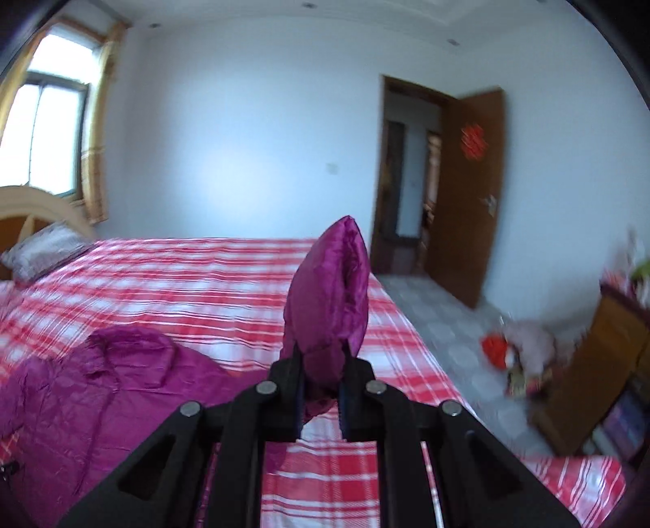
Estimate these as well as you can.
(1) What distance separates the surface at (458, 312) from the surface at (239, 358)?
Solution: About 201.6cm
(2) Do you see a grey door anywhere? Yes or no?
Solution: No
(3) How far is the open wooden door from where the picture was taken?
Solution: About 183.2cm
